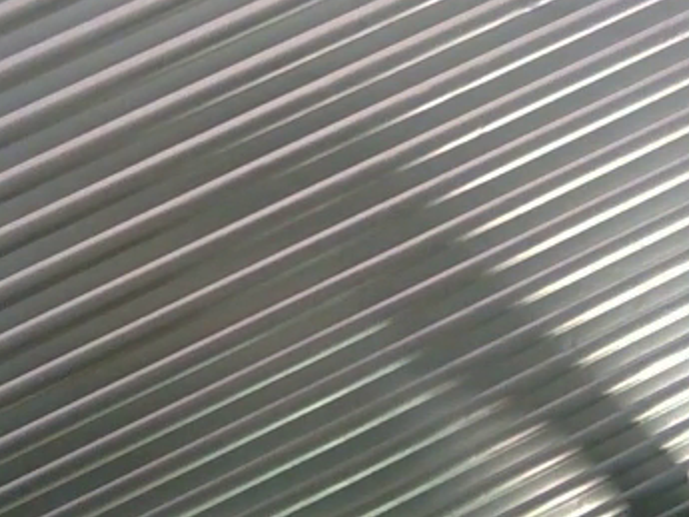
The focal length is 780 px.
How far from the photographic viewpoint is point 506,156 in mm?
85

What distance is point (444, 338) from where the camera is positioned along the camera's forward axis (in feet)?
0.28

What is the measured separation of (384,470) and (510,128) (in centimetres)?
4.0

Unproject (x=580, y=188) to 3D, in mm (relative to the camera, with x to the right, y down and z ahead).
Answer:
(26, -8, 87)

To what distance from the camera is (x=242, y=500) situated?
3.34 inches

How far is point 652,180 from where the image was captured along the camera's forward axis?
8.8 cm

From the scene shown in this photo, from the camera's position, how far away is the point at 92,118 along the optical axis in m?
0.08

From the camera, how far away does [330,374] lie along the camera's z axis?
0.08m

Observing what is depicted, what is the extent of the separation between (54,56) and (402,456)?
5.6cm

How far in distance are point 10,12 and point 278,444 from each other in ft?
0.17

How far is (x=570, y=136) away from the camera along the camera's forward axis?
86mm

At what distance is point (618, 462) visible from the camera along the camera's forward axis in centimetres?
9.1

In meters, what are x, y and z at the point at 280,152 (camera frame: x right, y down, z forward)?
(-0.007, -0.011, 0.082)

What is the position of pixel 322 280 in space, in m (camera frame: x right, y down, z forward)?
(-0.002, 0.002, 0.083)

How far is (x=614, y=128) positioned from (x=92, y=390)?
0.06 meters

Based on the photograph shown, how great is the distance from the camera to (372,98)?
0.08 metres

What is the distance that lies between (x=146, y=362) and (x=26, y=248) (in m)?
0.02
